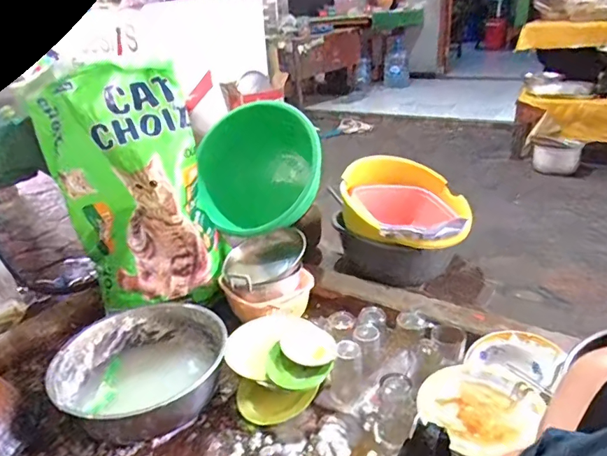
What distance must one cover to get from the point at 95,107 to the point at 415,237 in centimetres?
89.1

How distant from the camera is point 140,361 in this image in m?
1.136

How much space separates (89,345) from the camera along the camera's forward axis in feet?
3.654

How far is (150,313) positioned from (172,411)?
0.299 metres

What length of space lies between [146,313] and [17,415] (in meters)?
0.347

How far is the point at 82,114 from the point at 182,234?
366mm

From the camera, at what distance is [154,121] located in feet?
3.753

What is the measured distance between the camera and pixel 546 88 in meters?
2.555

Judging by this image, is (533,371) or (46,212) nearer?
(533,371)

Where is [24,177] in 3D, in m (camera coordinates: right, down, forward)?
(-0.740, -0.135, 1.244)

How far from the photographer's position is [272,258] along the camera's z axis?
4.443 ft

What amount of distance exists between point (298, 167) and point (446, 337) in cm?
78.2

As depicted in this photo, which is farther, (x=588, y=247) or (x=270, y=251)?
(x=588, y=247)

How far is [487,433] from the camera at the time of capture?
82.5cm

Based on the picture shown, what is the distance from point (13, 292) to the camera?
1.177 m

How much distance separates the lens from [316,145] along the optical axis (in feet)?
4.592

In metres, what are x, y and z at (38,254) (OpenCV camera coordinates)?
(-1.102, 0.109, 1.944)

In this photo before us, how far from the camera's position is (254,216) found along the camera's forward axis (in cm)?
208.9

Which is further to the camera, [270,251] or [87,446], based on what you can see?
[270,251]

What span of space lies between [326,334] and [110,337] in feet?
1.754

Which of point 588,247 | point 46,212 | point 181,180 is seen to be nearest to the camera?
point 181,180

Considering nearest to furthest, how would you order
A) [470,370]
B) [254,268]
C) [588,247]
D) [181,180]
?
1. [470,370]
2. [181,180]
3. [254,268]
4. [588,247]

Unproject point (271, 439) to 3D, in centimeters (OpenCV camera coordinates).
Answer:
(-6.5, 43.5, 96.4)
